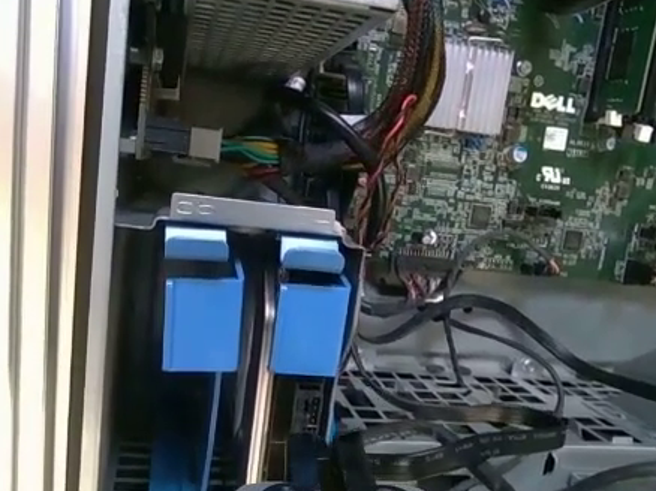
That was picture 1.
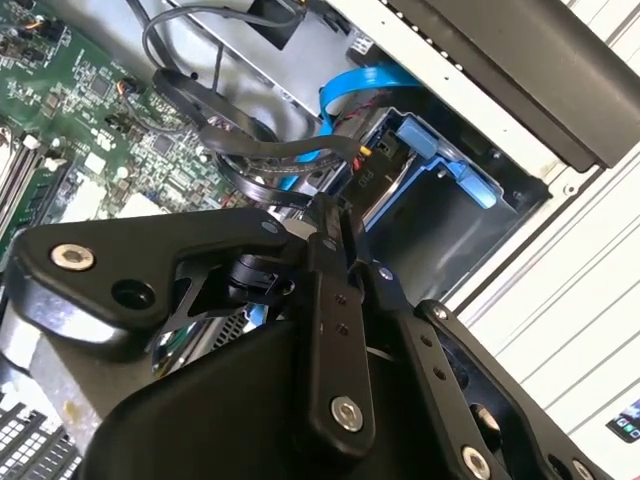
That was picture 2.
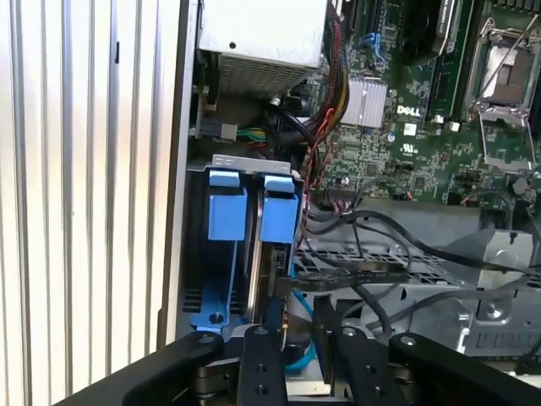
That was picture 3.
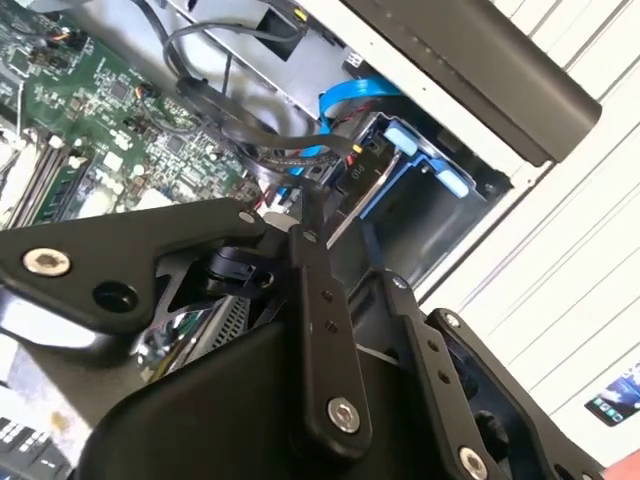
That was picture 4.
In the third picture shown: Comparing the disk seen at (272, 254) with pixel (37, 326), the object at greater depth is pixel (37, 326).
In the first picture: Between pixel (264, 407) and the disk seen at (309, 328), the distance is 3 cm.
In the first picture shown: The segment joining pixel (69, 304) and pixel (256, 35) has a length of 19 cm.
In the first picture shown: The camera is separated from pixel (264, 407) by 17 cm.
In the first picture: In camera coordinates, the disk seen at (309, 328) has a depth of 16 cm.
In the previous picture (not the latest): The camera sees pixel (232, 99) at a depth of 31 cm.
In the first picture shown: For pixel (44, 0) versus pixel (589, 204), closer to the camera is pixel (44, 0).
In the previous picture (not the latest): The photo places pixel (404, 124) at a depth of 34 cm.
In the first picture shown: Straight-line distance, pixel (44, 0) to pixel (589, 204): 30 cm.
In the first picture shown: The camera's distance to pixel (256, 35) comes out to 19 cm.
